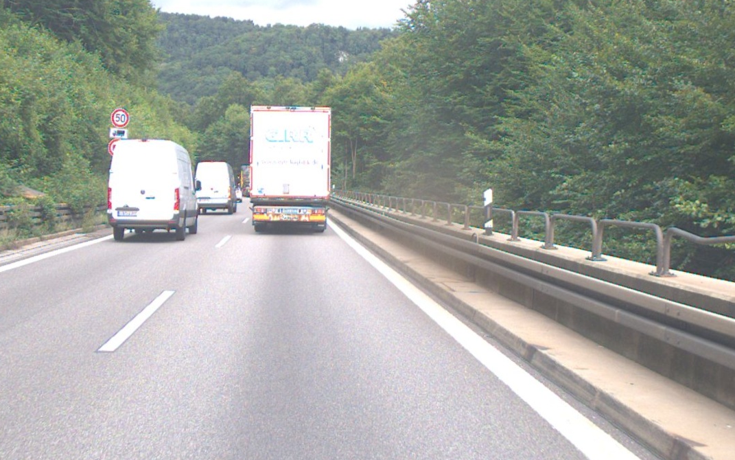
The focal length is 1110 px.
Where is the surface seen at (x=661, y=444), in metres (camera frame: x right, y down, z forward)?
(1.77, 1.23, 6.81)

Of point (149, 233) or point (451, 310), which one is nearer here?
point (451, 310)

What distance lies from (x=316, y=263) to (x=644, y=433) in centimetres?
1578

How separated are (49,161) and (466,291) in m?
24.8

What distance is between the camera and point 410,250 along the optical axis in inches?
981

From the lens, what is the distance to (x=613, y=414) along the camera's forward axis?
7.81m

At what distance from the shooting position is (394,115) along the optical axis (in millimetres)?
71360

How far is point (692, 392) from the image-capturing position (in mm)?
8039

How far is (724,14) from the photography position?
2113 centimetres

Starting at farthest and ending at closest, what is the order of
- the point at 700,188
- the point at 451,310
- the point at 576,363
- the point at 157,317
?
1. the point at 700,188
2. the point at 451,310
3. the point at 157,317
4. the point at 576,363

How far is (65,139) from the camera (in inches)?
1487

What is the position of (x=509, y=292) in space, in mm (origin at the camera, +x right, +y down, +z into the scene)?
(1902, 794, 15015)

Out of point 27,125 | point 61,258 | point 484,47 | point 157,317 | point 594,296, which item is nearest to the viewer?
point 594,296

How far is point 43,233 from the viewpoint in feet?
94.3

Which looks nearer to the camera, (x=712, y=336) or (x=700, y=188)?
(x=712, y=336)

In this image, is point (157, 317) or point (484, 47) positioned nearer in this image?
point (157, 317)

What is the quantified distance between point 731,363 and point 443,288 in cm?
913

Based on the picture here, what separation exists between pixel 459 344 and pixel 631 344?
207cm

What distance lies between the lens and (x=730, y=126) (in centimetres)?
1932

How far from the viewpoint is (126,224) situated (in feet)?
92.1

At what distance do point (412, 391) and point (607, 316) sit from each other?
241 cm

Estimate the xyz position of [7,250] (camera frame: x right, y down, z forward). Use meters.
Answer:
(-8.04, 0.45, 24.46)

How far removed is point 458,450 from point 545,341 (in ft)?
12.9
